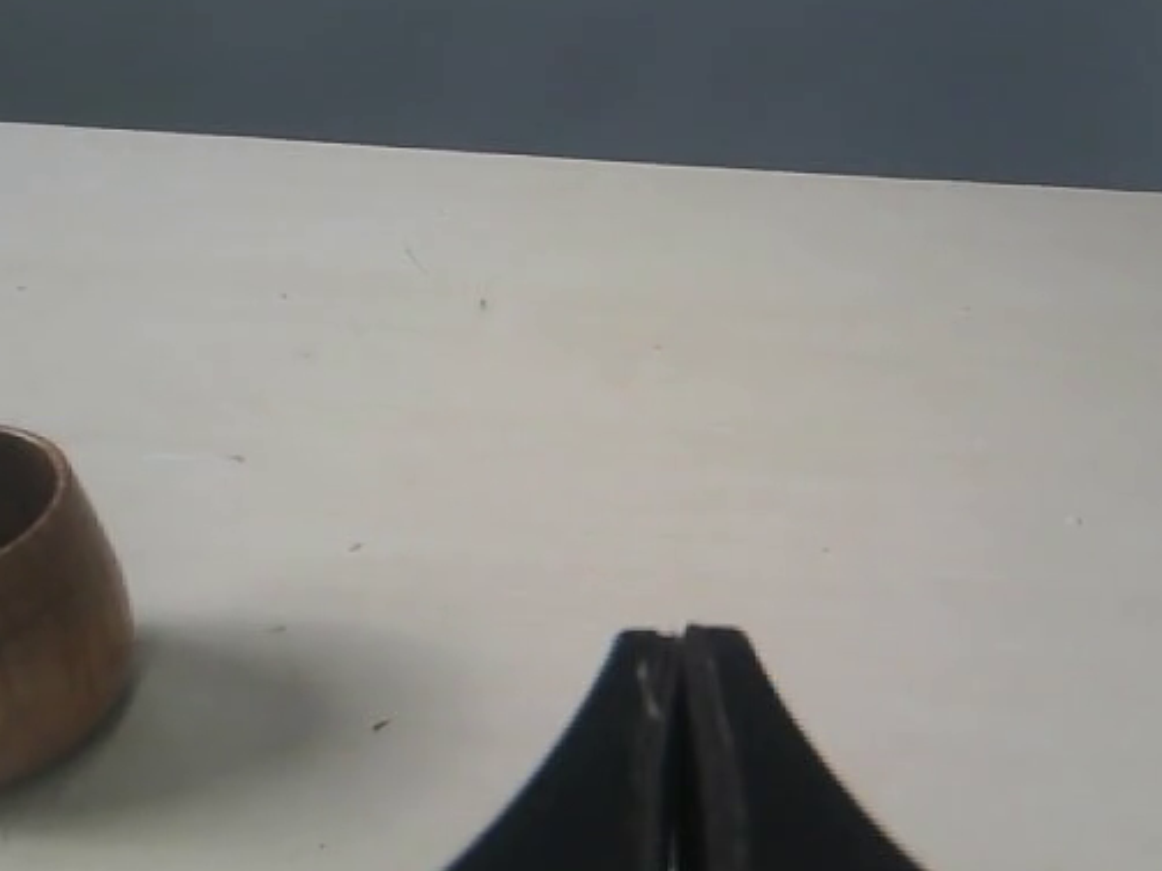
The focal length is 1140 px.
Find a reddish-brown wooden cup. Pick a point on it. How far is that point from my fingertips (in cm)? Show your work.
Where the fingertips would meet: pixel (684, 708), depth ≈ 12.0 cm
Reddish-brown wooden cup: pixel (26, 606), depth ≈ 27.1 cm
Forward = object depth − fingertip depth = 27.1 − 12.0 = 15.1 cm
Right of the fingertips ≈ -15.6 cm
Down from the fingertips ≈ 1.5 cm
Distance = √(forward² + right² + down²) = √(15.1² + (-15.6)² + 1.5²) = 21.8 cm
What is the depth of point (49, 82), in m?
0.95
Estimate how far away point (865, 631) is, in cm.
36.7
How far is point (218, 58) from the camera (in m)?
0.93
